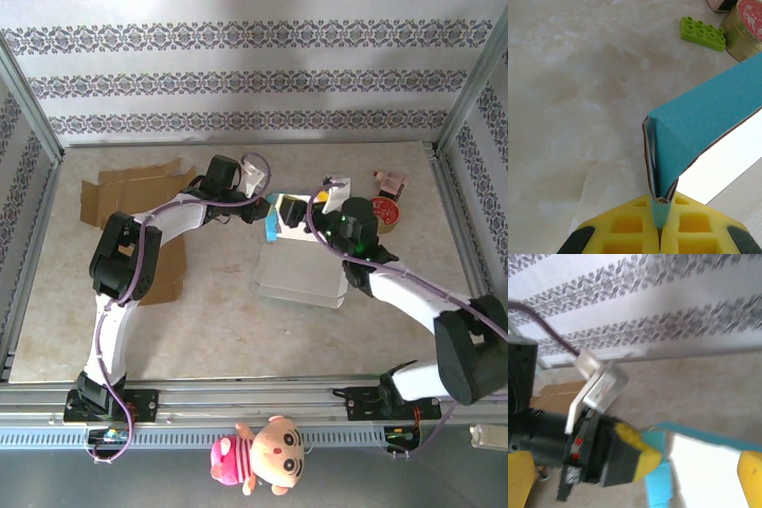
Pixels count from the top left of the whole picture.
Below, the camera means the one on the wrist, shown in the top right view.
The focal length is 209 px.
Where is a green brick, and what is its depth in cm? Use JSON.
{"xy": [701, 33], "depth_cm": 26.9}
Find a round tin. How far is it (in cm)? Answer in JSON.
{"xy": [760, 26], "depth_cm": 27.5}
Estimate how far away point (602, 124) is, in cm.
18.1
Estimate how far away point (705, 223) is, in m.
0.069
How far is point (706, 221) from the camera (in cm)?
6.9
